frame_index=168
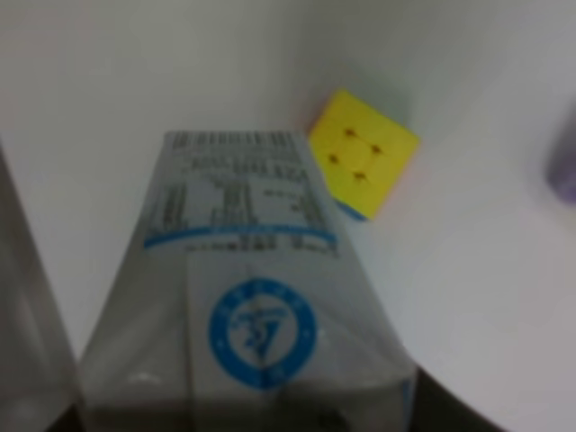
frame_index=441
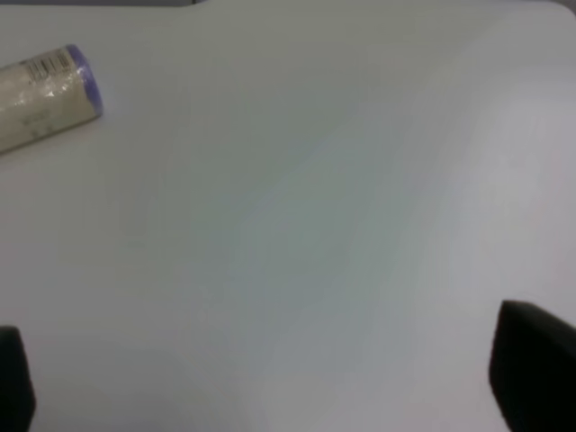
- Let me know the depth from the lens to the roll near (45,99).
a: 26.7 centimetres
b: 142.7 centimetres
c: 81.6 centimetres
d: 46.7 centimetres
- d
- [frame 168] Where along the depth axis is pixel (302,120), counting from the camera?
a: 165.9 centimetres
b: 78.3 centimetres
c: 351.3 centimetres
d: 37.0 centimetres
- d
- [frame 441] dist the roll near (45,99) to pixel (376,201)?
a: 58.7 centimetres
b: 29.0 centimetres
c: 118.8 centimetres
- b
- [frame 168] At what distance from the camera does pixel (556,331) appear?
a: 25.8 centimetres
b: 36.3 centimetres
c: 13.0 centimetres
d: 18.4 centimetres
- b
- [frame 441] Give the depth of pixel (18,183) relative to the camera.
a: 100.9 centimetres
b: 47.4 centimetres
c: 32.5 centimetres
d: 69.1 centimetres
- b
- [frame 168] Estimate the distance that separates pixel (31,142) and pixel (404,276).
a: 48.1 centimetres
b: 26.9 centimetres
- b
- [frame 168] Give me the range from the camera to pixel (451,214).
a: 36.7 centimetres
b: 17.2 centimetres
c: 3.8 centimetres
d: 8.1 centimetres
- a
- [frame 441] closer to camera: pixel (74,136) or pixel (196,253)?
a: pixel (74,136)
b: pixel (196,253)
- b
